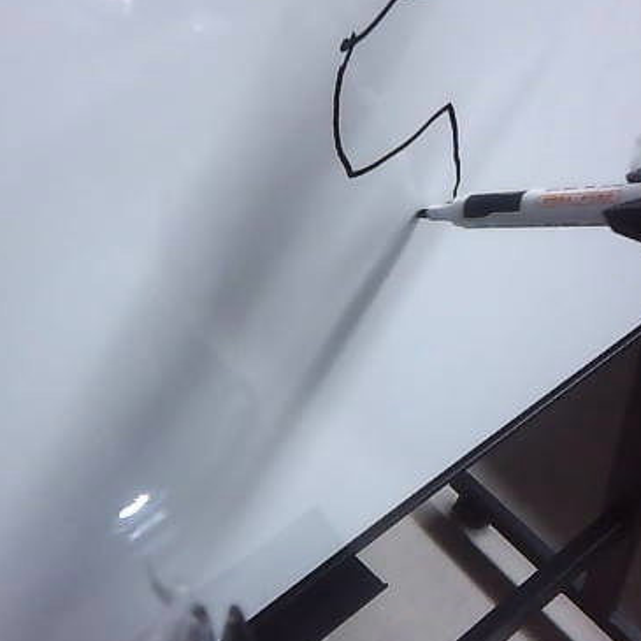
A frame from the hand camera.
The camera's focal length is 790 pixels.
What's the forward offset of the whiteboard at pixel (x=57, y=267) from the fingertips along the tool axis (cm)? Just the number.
17.5
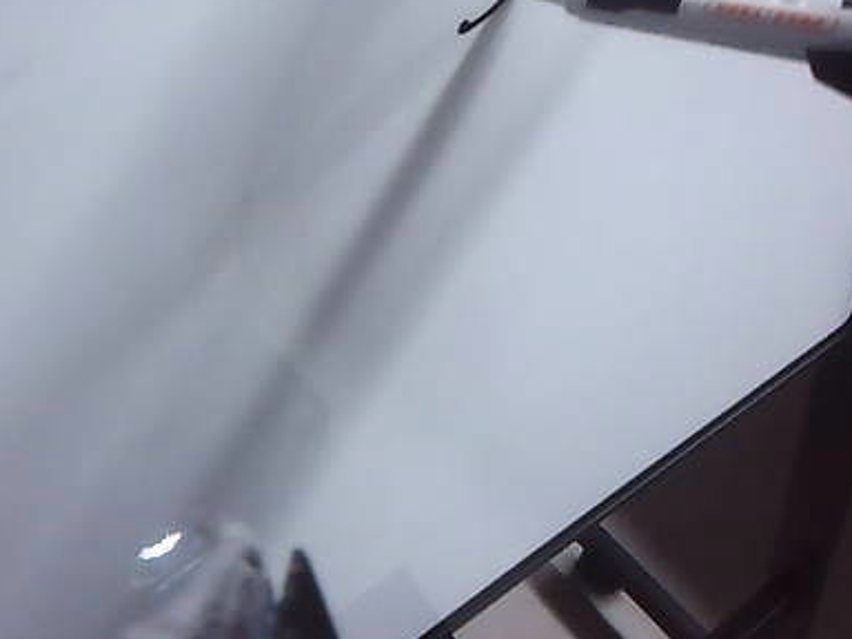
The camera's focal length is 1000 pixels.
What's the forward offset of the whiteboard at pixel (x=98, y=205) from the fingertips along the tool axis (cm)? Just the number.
16.6
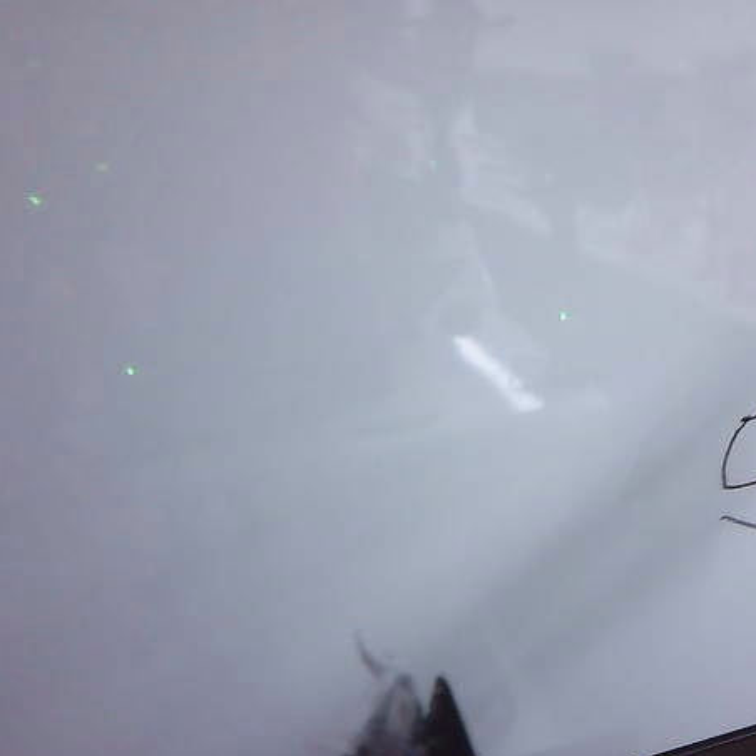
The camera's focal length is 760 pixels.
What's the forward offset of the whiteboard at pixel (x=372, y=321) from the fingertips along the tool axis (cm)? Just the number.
31.2
